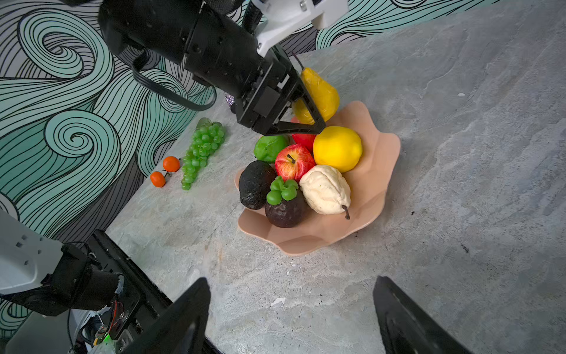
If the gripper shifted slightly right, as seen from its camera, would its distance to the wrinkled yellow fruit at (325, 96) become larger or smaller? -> smaller
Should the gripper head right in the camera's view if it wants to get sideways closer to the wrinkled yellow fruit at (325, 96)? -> yes
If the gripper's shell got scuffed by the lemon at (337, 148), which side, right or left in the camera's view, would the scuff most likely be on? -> right
